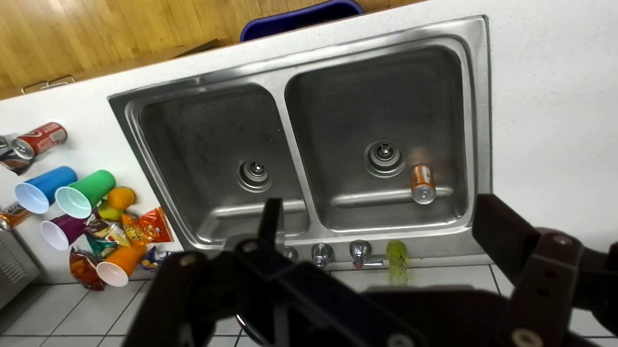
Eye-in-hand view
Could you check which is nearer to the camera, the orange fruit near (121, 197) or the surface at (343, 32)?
The surface at (343, 32), by the look of it.
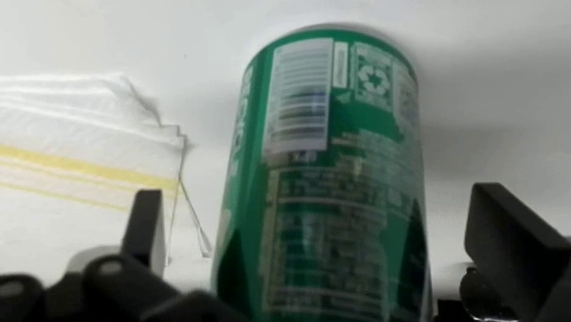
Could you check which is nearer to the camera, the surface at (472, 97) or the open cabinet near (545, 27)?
The open cabinet near (545, 27), by the look of it.
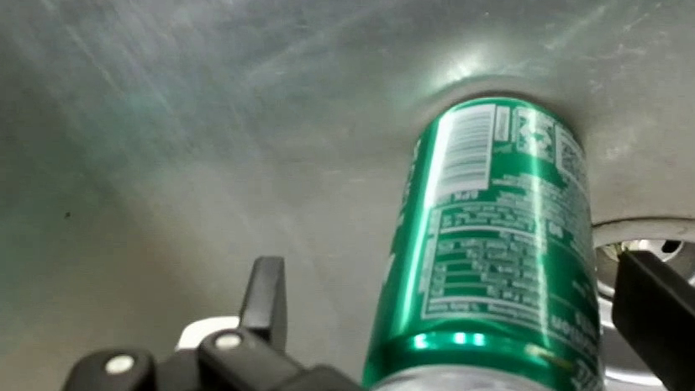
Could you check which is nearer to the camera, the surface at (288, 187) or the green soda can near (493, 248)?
The green soda can near (493, 248), by the look of it.
